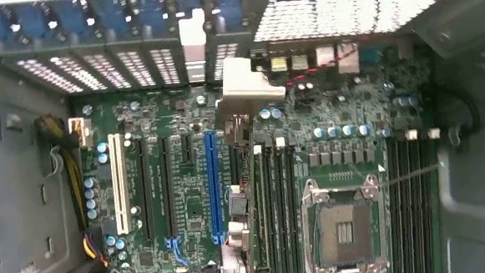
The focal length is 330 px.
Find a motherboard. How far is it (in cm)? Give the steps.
Position in the image: (324, 204)
Endpoints: (102, 232), (437, 191)
Span in pixels = sqrt((437 - 102)^2 + (232 - 191)^2) = 337 px
True span: about 30.7 cm
Distance = focal length * true span / span in pixels = 330 * 30.7 / 337 = 30.1 cm
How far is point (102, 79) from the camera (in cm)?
24.5
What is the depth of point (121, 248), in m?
0.288
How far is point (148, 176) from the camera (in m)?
0.289
